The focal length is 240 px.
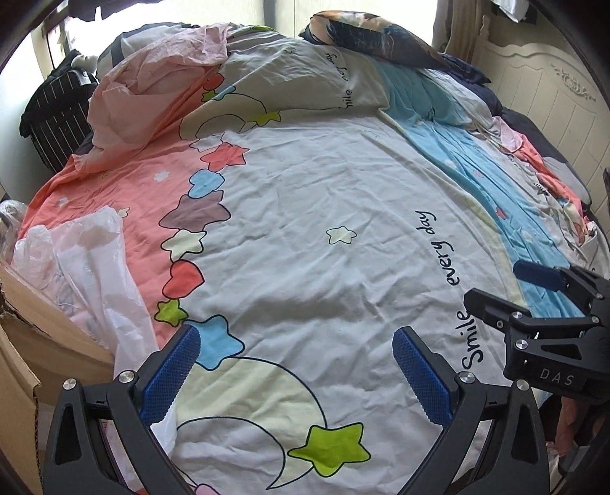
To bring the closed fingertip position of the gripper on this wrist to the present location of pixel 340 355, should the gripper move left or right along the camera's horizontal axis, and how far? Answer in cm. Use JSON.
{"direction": "right", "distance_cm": 4.0}

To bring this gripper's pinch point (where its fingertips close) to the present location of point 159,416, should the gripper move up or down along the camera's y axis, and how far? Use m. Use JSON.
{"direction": "down", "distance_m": 0.023}

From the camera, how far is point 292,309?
0.215 metres

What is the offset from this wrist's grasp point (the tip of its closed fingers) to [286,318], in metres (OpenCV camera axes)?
(-0.009, 0.019, 0.083)

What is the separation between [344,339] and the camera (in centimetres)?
20.2

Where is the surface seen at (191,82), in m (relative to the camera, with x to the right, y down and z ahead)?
(-0.217, -0.375, 0.347)

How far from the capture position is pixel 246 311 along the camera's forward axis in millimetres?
214

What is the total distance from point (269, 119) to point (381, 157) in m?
0.230

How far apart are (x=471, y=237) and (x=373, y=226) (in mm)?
157

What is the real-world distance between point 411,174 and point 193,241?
33.6 centimetres

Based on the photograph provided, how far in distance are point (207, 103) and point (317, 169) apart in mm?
270

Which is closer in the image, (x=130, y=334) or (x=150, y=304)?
(x=130, y=334)

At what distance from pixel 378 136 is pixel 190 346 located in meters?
0.460

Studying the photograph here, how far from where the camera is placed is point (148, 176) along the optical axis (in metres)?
0.330

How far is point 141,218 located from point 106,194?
0.145 metres

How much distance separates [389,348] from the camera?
196 millimetres

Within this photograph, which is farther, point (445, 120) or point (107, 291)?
point (445, 120)

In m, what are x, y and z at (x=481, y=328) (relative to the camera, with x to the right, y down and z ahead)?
(0.213, 0.077, 0.199)

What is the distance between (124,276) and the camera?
20.2 centimetres

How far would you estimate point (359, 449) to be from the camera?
5.77 inches

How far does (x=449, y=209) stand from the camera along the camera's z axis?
0.292m

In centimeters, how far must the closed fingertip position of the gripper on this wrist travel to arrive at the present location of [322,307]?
8.9

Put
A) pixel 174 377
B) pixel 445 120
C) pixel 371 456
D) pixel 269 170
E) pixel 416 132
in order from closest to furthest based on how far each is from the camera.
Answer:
pixel 174 377 → pixel 371 456 → pixel 269 170 → pixel 416 132 → pixel 445 120

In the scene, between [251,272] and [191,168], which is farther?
[191,168]

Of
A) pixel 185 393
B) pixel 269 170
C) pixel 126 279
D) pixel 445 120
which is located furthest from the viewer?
pixel 445 120

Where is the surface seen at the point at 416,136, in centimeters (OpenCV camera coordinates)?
(26.0, -26.9, 40.6)

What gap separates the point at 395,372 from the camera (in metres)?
0.183
